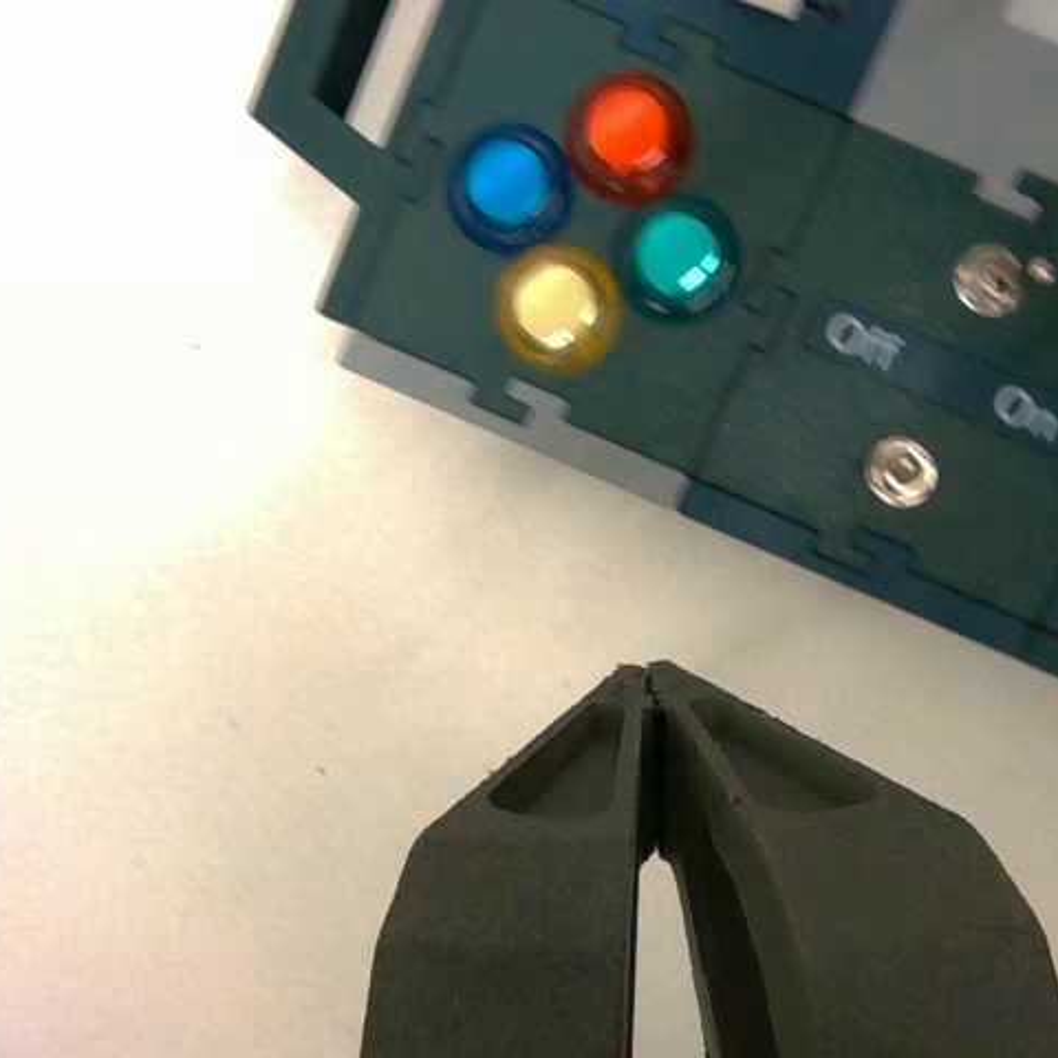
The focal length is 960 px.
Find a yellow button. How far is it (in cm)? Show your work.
Location: (558, 298)
Opposite edges: (558, 247), (558, 371)
Size in pixels = 371 − 247 = 124 px
Real size ≈ 3.2 cm
Distance from the camera = focal length × real size ÷ size in pixels = 960 × 3.2 ÷ 124 = 24.8 cm
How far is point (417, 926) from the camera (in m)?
0.071
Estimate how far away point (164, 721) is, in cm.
36.2
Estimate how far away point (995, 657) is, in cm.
34.0
